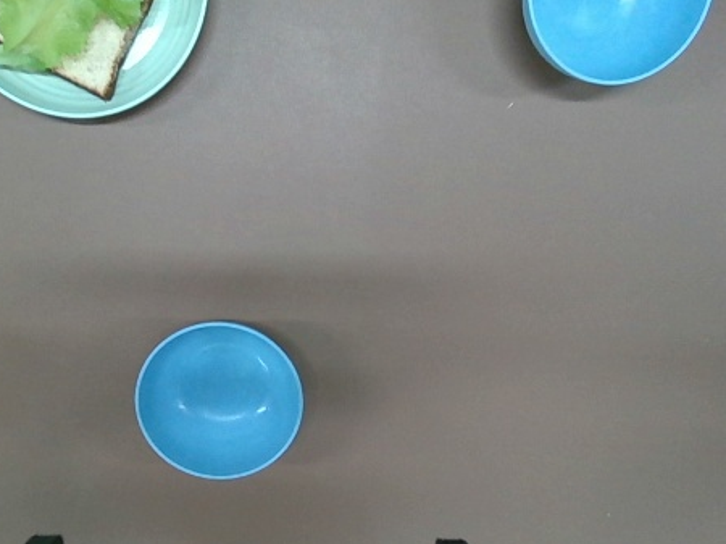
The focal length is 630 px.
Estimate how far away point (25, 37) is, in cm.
44.3
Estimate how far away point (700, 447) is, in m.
0.581
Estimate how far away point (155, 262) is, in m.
0.518
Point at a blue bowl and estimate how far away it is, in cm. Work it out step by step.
Pixel: (220, 405)
Edge pixels: (136, 400), (302, 400)
Size in the image = 302 - 136 = 166 px
Actual size ≈ 13.4 cm
Distance from the camera = focal length * actual size / size in the image = 630 * 13.4 / 166 = 50.9 cm
